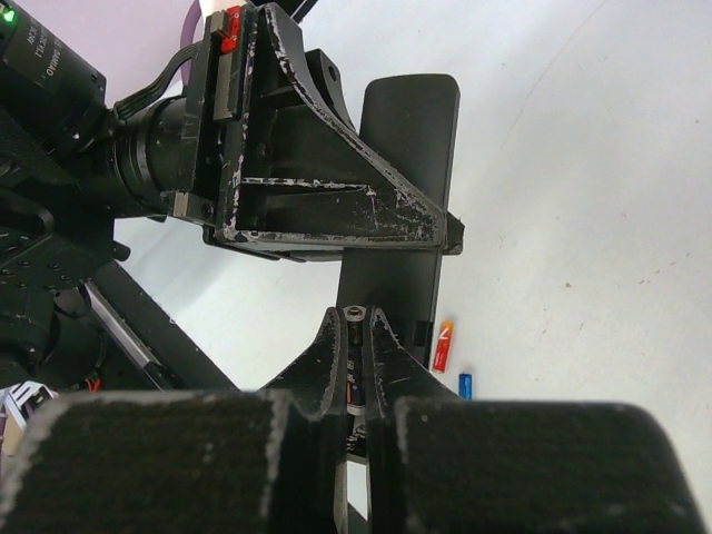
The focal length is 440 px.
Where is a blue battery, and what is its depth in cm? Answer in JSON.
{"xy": [465, 378], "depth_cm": 34.6}
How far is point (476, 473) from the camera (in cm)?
3.0
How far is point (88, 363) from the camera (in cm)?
40.7
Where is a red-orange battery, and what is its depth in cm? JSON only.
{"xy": [448, 327], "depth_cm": 36.7}
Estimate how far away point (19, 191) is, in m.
0.215
